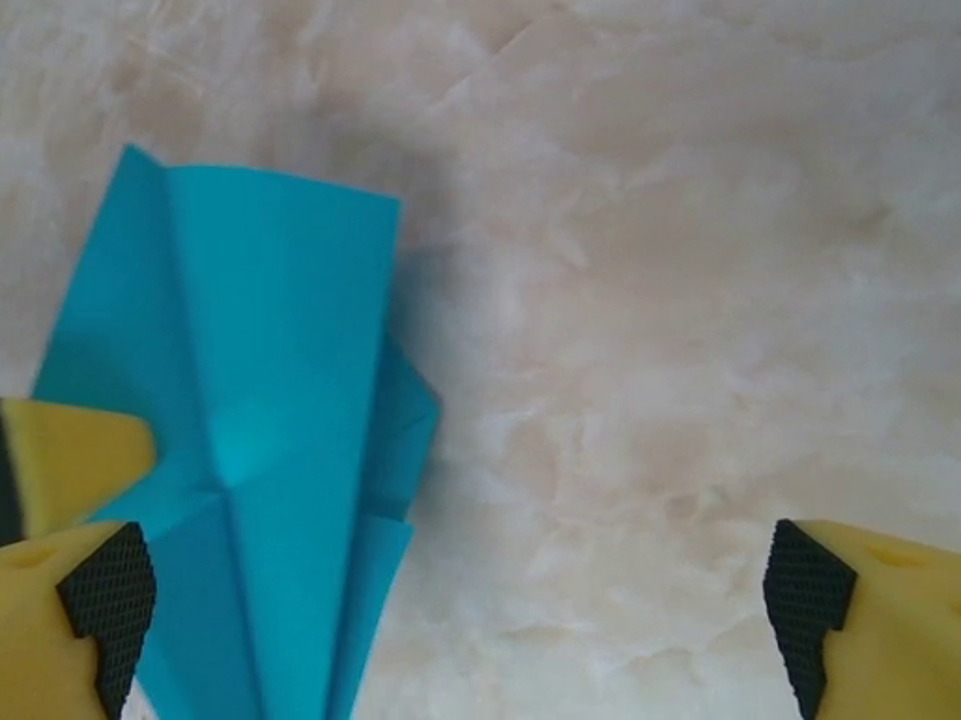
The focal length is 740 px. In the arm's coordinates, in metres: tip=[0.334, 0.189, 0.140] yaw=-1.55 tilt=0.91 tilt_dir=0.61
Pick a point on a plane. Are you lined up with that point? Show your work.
Plane: at (251, 384)
Spot straight below the gripper: (739, 516)
Offset right in the image ~ -0.113 m
Offset up in the image ~ 0.037 m
Image right, in the arm's axes = (cos(yaw), sin(yaw)) = (cos(-1.55), sin(-1.55)) = (0.021, -1.000)
Image up, in the arm's axes = (-sin(yaw), cos(yaw)) = (1.000, 0.021)
Move = offset right * image right + offset up * image up = -0.113 * (0.021, -1.000) + 0.037 * (1.000, 0.021) = (0.035, 0.114) m
New position = tip + move = (0.334, 0.189) + (0.035, 0.114) = (0.369, 0.303) m
Length of the move = sqrt(0.035**2 + 0.114**2) = 0.119 m
Lined up (within 0.02 m)? 0.119 >= 0.02, so no
